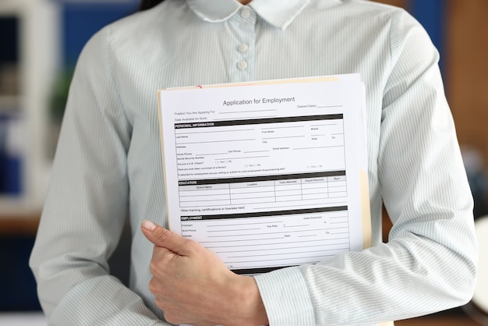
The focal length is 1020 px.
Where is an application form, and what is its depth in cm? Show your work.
Location: (267, 170)
Edges: (161, 148), (366, 189)
Apparent span = √((366 - 161)² + (189 - 148)²) = 209 px
True span ≈ 21.8 cm
Distance from the camera = focal length · true span / apparent span = 1020 · 21.8 / 209 = 106.4 cm
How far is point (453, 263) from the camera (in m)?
1.049
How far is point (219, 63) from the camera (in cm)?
112.9
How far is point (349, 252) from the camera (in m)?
1.065
